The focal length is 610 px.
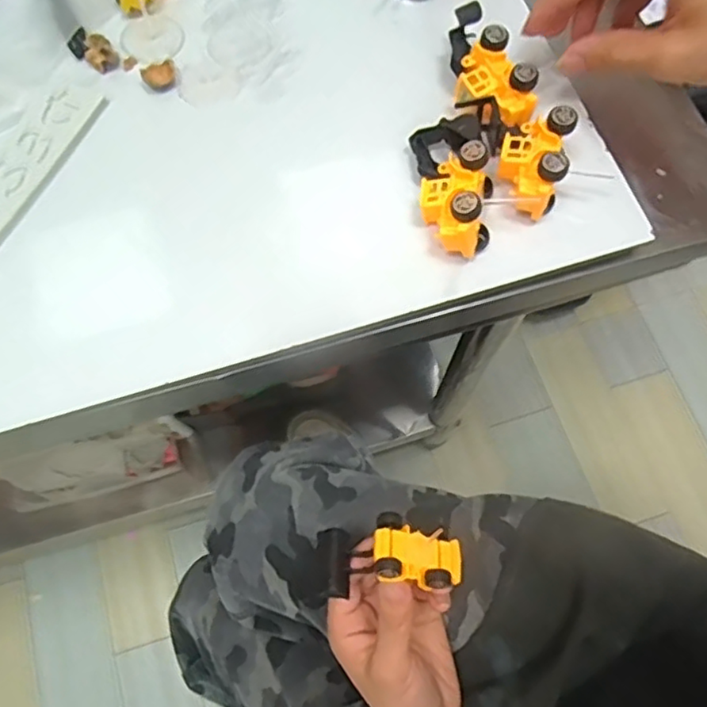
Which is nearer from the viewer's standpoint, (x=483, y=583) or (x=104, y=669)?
(x=483, y=583)

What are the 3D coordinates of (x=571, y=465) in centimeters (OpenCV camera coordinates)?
(37.4, 19.3, 105.2)

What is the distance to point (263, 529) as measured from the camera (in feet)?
1.406

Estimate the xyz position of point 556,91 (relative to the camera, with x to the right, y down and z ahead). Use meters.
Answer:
(0.125, -0.162, 0.379)

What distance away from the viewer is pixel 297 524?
1.404ft

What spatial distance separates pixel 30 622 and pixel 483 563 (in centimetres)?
84.4

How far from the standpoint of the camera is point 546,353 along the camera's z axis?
113.3cm

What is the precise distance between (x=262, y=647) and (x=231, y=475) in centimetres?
16.2

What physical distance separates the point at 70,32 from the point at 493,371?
856mm

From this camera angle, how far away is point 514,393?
1.086 meters

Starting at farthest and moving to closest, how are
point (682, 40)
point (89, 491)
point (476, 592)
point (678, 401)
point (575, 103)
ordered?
1. point (678, 401)
2. point (89, 491)
3. point (476, 592)
4. point (575, 103)
5. point (682, 40)

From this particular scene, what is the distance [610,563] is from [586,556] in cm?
1.7

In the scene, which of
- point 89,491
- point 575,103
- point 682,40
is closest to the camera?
point 682,40

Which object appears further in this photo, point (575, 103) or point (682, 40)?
point (575, 103)

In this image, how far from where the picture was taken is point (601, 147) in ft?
1.175

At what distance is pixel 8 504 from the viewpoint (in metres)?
0.822

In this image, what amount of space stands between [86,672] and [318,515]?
0.742 meters

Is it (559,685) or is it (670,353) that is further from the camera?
(670,353)

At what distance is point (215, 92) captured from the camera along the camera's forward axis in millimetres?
372

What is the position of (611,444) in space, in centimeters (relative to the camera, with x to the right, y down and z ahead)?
(45.5, 16.0, 108.0)

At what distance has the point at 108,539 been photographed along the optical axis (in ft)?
3.275

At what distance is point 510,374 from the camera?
109.9 cm

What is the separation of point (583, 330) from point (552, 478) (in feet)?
0.977
